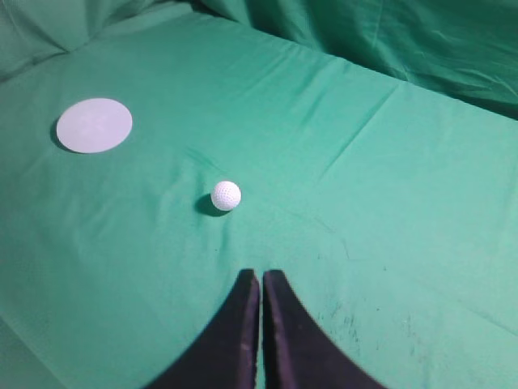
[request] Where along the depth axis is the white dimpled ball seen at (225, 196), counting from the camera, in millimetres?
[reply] Roughly 516 millimetres.
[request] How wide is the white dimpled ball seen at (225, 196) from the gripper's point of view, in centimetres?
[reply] About 3.6 centimetres across.
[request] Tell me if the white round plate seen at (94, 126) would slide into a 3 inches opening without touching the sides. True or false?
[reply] false
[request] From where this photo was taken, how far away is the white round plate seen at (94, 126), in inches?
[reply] Close to 26.0 inches.
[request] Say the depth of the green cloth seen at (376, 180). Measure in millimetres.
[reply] Roughly 567 millimetres from the viewpoint.
